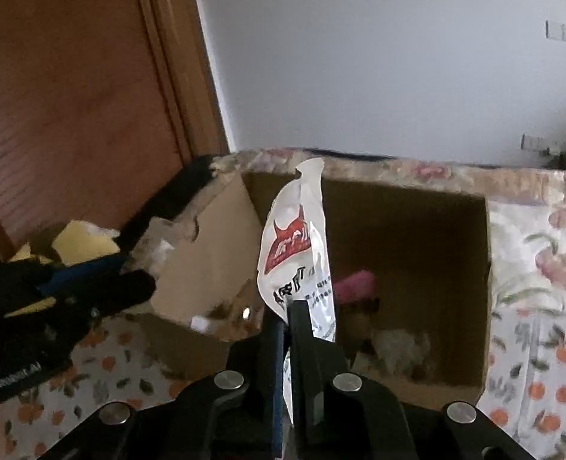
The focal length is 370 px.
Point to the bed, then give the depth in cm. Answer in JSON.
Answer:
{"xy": [562, 354], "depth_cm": 30.4}

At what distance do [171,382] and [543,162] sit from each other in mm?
2033

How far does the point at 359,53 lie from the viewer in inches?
67.62

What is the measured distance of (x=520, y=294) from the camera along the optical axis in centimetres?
68.8

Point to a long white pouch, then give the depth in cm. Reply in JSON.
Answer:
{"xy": [296, 258], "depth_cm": 13.1}

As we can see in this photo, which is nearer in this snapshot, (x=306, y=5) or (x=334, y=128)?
(x=306, y=5)

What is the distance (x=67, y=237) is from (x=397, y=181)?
94.6 cm

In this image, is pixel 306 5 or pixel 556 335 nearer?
pixel 556 335

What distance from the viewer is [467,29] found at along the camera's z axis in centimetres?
140.4

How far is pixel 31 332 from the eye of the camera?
0.13m

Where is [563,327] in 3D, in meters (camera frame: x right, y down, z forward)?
(0.330, 0.120, 0.330)

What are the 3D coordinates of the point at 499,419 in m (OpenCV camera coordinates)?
(0.206, 0.183, 0.273)

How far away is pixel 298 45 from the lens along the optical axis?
1817mm

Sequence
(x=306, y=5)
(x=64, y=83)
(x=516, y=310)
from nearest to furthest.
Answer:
1. (x=516, y=310)
2. (x=64, y=83)
3. (x=306, y=5)

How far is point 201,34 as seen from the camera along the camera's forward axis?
1.92 metres

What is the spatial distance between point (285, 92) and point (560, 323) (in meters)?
1.95

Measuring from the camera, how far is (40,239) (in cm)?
63.8

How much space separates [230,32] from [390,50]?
93.0 centimetres

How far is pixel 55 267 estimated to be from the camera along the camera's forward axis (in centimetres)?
19.1
